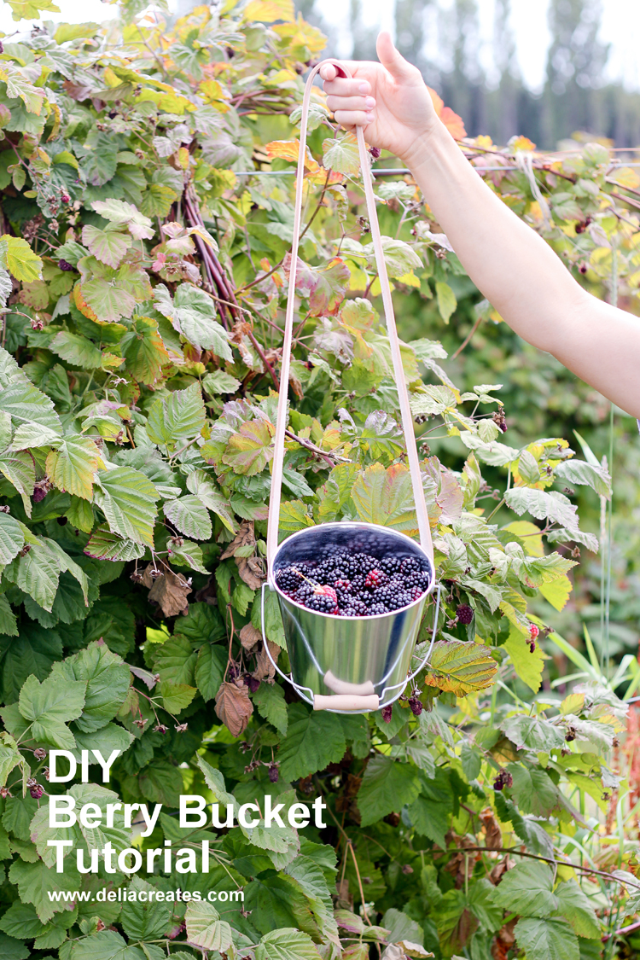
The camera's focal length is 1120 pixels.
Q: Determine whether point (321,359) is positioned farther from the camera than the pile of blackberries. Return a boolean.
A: True
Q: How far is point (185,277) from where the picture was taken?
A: Approximately 1.46 metres.
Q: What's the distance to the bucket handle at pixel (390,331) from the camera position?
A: Approximately 1.13 metres.
